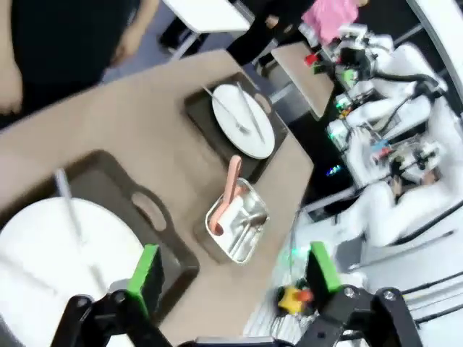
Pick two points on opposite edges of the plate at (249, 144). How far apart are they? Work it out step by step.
Actual span ≈ 26.5 cm
Opposite edges: (217, 86), (269, 155)
Span in pixels = sqrt((269 - 217)^2 + (155 - 86)^2) = 86 px
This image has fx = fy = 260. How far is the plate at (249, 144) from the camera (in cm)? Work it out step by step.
Depth = focal length * actual span / span in pixels = 260 * 26.5 / 86 = 80.1 cm
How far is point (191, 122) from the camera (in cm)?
64.2
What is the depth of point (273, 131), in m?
0.91
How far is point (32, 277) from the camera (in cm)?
26.8
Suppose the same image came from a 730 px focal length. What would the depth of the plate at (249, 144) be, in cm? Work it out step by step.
Depth = focal length * actual span / span in pixels = 730 * 26.5 / 86 = 224.9 cm
